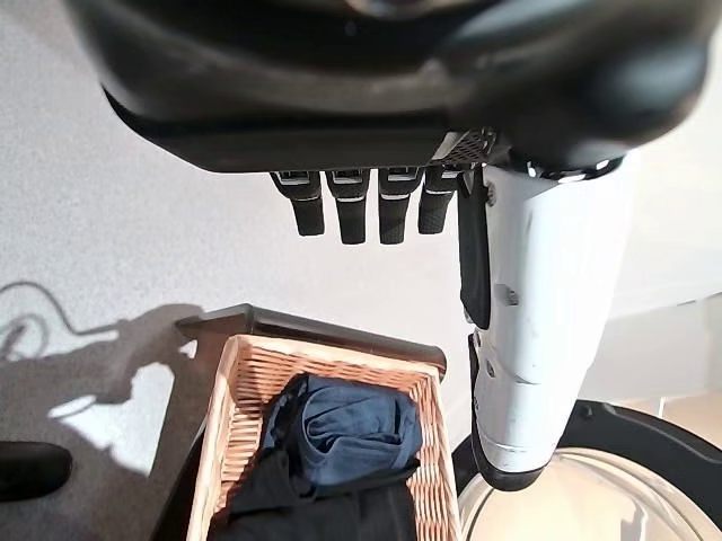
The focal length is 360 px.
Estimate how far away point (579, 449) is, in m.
0.411
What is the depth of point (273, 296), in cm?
66.9
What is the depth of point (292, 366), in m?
0.310
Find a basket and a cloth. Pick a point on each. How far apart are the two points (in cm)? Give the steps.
Basket: at (256, 366), depth: about 29.2 cm
Cloth: at (350, 431), depth: about 28.8 cm
Difference in the image plane: about 9.1 cm
Depth difference = 29.2 - 28.8 = 0.4 cm
Distance = sqrt(difference in the image plane^2 + depth difference^2) = sqrt(9.1^2 + 0.4^2) = 9.1 cm
